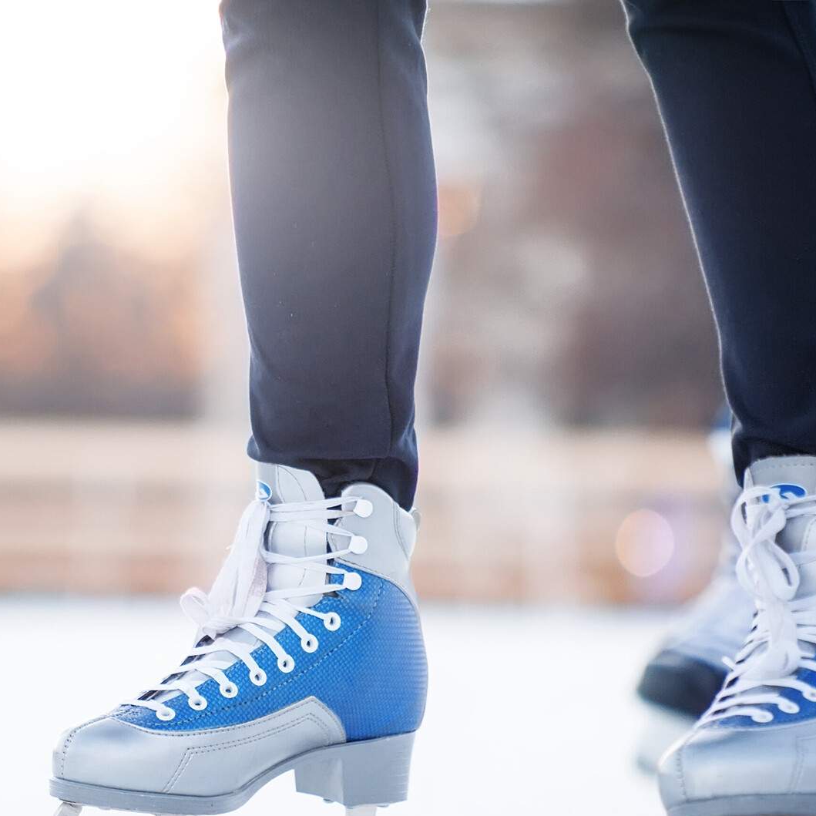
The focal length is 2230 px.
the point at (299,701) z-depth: 1.55m
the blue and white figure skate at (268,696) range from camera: 1.54m
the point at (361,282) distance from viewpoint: 1.59m
